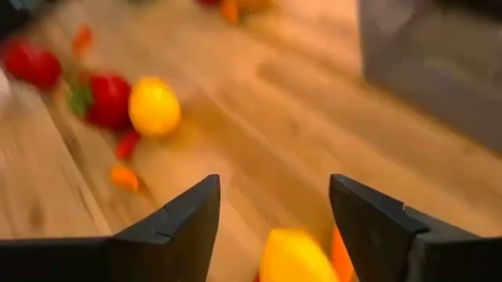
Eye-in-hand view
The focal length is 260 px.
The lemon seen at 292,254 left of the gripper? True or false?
false
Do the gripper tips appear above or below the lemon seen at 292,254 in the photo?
above
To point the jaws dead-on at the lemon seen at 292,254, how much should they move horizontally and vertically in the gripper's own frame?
right 1.2 centimetres / down 6.6 centimetres
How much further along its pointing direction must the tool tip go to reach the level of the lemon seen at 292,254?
roughly 2.8 centimetres
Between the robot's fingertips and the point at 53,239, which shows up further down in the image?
the point at 53,239
